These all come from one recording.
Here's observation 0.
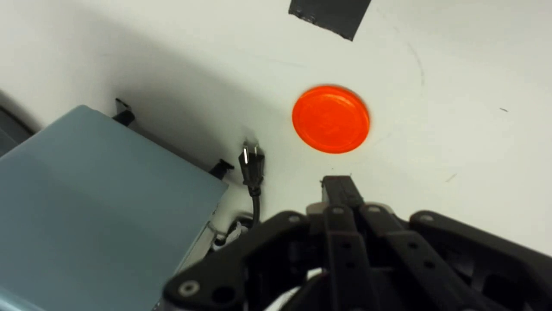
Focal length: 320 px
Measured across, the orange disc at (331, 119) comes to 6.7 centimeters.
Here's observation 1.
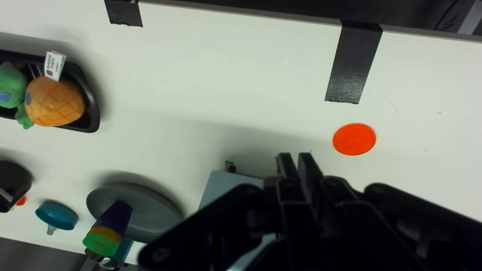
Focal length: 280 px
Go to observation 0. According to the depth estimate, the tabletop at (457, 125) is 24.0 centimeters from the camera.
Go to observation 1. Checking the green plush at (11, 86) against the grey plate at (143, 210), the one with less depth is the green plush.
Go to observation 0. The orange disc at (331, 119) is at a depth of 27.2 centimeters.
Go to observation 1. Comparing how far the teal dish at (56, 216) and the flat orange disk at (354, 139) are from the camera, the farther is the teal dish.
